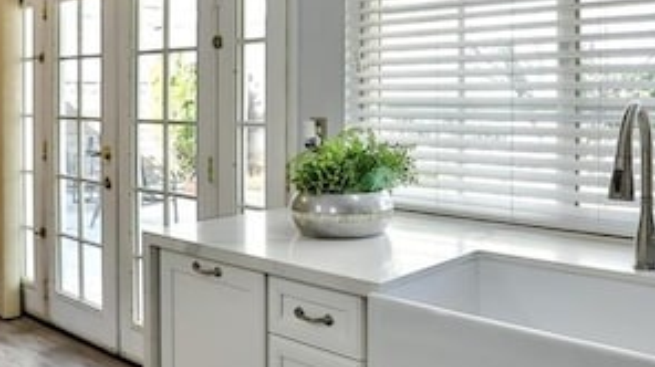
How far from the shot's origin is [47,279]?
3.98 m

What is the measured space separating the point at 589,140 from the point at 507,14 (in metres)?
0.42

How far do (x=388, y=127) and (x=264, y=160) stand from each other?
60cm

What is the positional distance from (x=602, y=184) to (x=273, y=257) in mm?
856

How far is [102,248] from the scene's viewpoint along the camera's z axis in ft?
11.7

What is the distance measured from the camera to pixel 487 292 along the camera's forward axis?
1764 mm

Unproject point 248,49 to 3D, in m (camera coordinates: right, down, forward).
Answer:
(-0.30, -0.52, 2.72)

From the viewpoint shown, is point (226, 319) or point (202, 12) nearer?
point (226, 319)

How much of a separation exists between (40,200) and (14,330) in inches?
27.0

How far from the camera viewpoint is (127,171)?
133 inches

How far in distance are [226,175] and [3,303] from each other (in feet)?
6.64

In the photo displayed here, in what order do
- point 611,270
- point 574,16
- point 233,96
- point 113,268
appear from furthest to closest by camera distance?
point 113,268, point 233,96, point 574,16, point 611,270

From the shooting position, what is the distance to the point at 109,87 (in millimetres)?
3427

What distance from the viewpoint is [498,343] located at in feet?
4.24

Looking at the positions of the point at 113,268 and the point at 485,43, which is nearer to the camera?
the point at 485,43

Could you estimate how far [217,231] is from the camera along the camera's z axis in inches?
80.5

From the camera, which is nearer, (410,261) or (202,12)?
(410,261)

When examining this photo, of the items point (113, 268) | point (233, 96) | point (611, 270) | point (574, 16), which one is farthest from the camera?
point (113, 268)

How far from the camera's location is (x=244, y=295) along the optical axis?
1.78 m

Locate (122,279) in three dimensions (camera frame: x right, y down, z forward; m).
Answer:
(-0.94, 0.43, 3.42)

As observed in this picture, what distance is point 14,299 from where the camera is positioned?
416 cm

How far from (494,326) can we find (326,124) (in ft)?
4.07

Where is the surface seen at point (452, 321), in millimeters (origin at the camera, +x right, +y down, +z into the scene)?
(234, 253, 1361)
